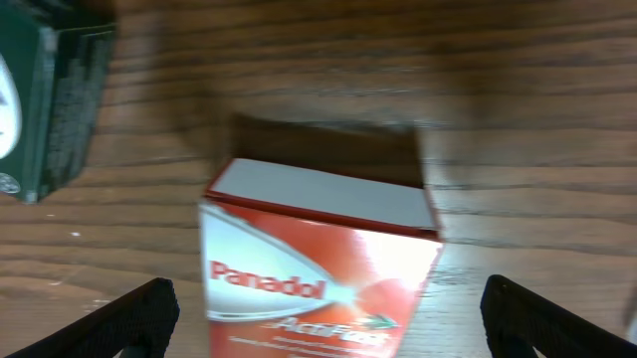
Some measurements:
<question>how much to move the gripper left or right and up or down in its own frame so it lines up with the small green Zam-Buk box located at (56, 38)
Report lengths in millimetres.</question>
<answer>left 66 mm / up 69 mm</answer>
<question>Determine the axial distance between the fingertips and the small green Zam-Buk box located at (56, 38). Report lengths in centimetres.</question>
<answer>1.7 cm</answer>
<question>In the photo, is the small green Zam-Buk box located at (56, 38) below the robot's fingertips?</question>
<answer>no</answer>
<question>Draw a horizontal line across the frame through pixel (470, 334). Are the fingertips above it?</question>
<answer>yes</answer>
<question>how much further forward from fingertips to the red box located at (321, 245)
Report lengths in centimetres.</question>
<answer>0.6 cm</answer>
